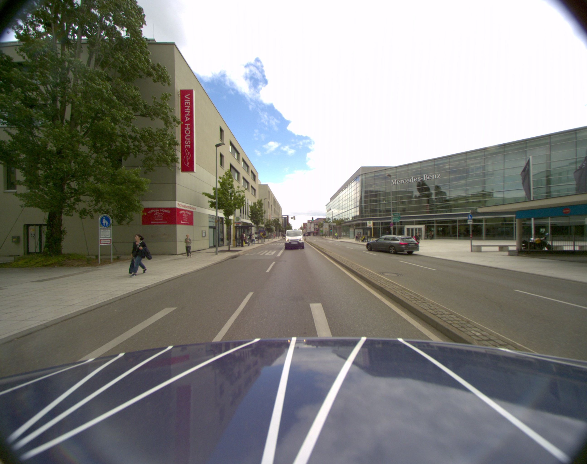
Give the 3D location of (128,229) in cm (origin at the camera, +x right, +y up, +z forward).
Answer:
(-1172, 32, 1458)

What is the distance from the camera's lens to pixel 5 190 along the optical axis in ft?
47.6

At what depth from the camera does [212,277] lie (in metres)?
8.32

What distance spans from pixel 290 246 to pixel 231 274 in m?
11.4

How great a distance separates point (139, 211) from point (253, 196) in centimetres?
2978

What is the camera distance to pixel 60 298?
573 cm

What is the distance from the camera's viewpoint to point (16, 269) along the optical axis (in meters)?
9.82

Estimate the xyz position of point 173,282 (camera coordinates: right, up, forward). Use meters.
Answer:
(-4.37, -1.75, 7.43)

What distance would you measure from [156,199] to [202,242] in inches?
210

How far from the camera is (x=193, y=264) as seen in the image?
38.8 feet

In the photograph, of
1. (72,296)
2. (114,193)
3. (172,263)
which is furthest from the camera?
(172,263)

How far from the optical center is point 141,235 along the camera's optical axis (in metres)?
14.6

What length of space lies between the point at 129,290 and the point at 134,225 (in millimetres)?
10501

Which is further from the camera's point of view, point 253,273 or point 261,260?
point 261,260

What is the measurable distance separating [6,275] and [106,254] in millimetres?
5696

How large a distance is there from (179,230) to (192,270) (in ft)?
21.5

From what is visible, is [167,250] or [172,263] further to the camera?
[167,250]

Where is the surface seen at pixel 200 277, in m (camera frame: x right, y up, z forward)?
(-3.90, -1.78, 8.56)

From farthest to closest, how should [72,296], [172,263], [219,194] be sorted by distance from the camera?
[219,194] → [172,263] → [72,296]

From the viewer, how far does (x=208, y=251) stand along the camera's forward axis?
18.6m

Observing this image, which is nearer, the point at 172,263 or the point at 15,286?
the point at 15,286

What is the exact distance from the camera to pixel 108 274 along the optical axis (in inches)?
356

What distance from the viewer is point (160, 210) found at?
14.6 meters
